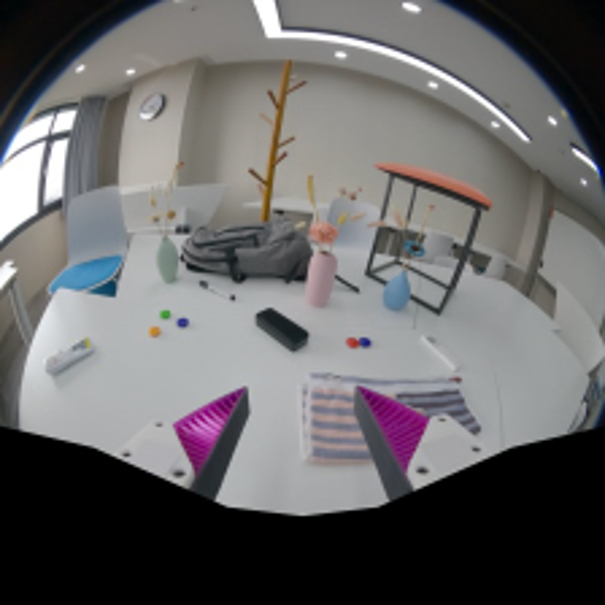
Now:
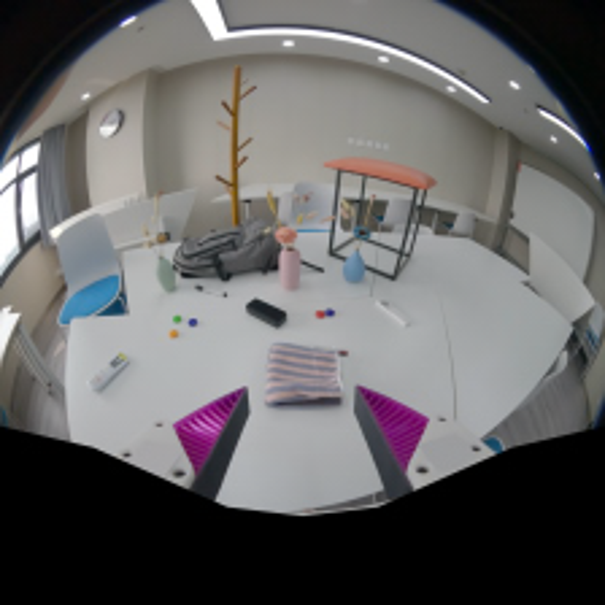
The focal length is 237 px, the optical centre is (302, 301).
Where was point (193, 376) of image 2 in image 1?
[162, 394]
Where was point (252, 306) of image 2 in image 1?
[264, 317]
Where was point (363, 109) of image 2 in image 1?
[409, 135]
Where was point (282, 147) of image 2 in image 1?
[323, 162]
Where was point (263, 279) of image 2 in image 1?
[284, 288]
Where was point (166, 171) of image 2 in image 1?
[200, 167]
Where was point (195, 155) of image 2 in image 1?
[233, 156]
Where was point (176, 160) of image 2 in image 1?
[213, 158]
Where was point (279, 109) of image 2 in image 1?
[325, 122]
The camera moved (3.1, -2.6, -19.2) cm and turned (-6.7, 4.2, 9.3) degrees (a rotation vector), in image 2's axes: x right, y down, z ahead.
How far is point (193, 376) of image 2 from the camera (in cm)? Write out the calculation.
In image 1: (162, 394)
Lens distortion: too large to triangulate
Estimated depth ~ 53.7 cm
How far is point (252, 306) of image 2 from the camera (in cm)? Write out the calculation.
In image 1: (264, 317)
Lens distortion: small
Corrected for the turn = (264, 317) rotated by (6.7, -4.2, -9.3) degrees = (247, 297)
Disparity in y = 297 - 306 = -9 px, too small to triangulate
Estimated depth ~ 73.0 cm
